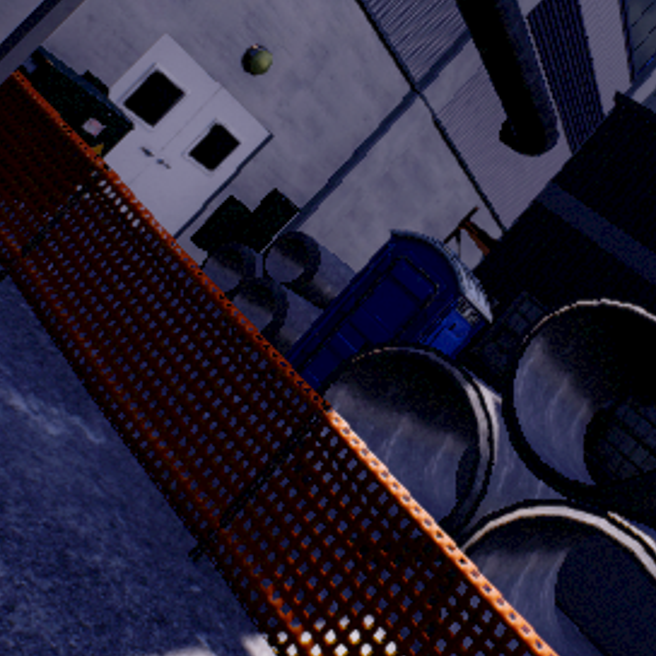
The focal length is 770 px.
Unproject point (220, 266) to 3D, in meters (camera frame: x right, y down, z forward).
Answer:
(-1.71, -1.11, 13.23)

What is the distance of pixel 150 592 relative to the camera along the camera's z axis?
482 cm

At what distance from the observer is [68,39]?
9.40m

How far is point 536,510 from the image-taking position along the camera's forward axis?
6265mm

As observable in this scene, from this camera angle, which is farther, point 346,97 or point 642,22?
point 642,22

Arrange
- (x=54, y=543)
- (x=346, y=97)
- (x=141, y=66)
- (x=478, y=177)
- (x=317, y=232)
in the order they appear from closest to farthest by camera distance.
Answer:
1. (x=54, y=543)
2. (x=141, y=66)
3. (x=346, y=97)
4. (x=317, y=232)
5. (x=478, y=177)

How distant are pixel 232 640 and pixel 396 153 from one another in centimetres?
1136

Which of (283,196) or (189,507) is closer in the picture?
(189,507)

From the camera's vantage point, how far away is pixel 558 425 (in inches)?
417

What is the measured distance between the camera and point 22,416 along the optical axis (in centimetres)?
537

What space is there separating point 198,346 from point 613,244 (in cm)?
992

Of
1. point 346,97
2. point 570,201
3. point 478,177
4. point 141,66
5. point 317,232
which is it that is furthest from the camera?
point 478,177

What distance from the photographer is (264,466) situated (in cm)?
543

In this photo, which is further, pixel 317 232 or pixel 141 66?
pixel 317 232

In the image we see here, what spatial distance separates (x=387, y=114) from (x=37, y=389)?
395 inches

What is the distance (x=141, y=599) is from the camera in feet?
15.4

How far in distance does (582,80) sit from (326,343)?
459 inches

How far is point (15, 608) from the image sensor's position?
12.9 feet

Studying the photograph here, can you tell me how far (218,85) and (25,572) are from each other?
28.5 ft

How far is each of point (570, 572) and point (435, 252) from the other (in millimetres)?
5738

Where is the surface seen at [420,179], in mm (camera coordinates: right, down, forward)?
(2069, -3298, 16553)

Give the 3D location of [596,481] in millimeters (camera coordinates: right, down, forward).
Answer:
(4465, 2446, 12811)

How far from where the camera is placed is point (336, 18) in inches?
463
